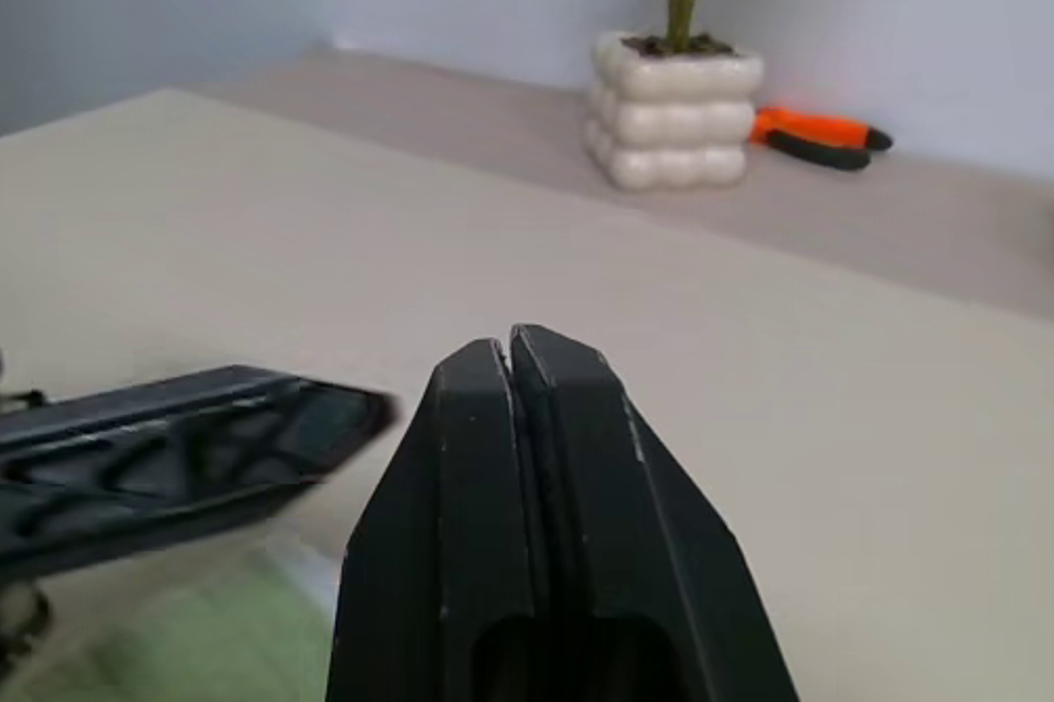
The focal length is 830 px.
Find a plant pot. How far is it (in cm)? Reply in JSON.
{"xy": [669, 118], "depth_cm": 48.5}
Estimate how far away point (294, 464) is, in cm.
14.0
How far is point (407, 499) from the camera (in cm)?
6.9
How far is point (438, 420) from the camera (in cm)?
7.4
